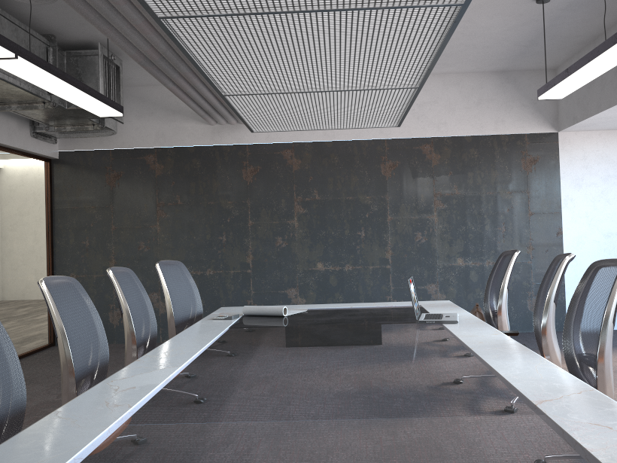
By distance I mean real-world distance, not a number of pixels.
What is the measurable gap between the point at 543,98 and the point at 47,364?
19.1 feet

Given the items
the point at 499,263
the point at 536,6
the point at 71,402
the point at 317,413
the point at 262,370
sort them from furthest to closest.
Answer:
the point at 536,6 > the point at 499,263 > the point at 262,370 > the point at 71,402 > the point at 317,413

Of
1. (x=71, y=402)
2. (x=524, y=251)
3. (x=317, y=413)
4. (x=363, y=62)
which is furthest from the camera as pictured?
(x=524, y=251)

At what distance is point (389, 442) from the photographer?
6.13 feet

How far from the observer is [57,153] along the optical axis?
8.76 m

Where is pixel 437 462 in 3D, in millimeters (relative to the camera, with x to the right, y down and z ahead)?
(325, 581, 1691)

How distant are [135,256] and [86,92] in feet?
12.8

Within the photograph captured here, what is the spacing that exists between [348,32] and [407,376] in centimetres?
167

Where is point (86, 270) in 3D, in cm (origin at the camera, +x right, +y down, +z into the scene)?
(-290, 51, 876)

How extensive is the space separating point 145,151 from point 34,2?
343cm

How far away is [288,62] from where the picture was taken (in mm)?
3767

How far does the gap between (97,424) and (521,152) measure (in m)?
7.41

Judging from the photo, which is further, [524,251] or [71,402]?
[524,251]

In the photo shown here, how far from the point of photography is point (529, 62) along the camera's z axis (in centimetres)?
811

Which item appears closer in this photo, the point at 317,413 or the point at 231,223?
the point at 317,413

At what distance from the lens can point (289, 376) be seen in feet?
9.12

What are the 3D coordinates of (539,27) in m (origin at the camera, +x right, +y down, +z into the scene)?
(2.33, -2.06, 6.68)

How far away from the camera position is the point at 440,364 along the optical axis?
291 centimetres

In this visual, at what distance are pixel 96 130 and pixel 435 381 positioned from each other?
6543 mm

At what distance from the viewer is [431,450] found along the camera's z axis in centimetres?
178

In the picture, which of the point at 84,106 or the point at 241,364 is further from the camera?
the point at 84,106

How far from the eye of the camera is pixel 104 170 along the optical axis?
28.7ft

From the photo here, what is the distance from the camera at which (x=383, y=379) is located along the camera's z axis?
2.67 m
